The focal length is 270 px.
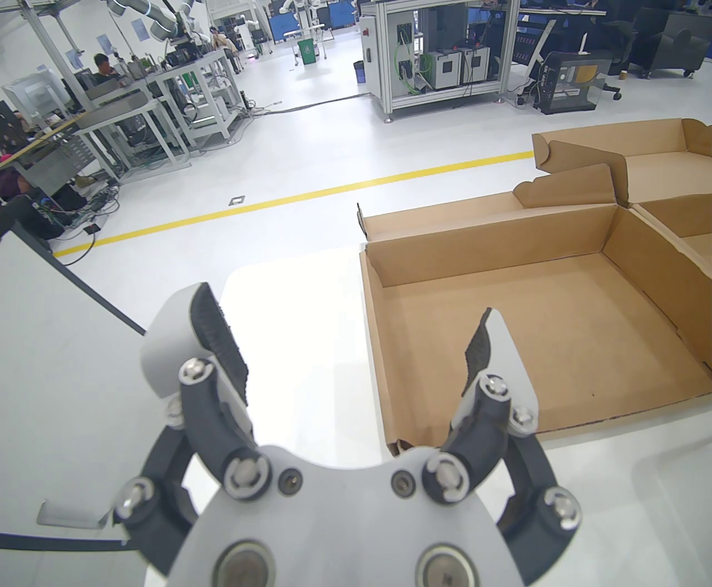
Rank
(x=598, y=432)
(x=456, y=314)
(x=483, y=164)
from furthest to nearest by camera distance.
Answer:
1. (x=483, y=164)
2. (x=456, y=314)
3. (x=598, y=432)

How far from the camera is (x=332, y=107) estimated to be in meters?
3.254

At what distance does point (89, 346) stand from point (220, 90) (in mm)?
4093

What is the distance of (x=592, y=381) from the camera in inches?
9.23

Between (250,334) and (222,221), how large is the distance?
6.287 ft

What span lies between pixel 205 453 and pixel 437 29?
3.729 meters

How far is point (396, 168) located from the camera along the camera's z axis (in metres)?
2.001

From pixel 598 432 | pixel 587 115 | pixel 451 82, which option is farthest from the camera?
pixel 451 82

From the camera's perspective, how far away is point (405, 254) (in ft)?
1.089

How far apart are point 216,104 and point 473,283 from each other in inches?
153.35

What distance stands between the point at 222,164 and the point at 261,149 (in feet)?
1.415

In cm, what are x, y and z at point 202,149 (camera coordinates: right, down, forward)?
(-176.0, -178.5, 313.9)

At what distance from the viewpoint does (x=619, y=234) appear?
298 mm

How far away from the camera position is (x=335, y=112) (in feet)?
10.207

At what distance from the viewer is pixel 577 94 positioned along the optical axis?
84.02 inches

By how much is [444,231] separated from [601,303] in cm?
19.2

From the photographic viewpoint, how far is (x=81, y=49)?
3312mm

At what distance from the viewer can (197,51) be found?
280.7 centimetres

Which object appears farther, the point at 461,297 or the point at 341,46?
the point at 341,46

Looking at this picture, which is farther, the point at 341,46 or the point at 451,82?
the point at 341,46

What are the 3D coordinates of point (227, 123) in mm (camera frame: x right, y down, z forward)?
(-1451, -2110, 3136)

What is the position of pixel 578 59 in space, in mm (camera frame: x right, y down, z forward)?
(1862, -1912, 1890)

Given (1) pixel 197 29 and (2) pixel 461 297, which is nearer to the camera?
(2) pixel 461 297
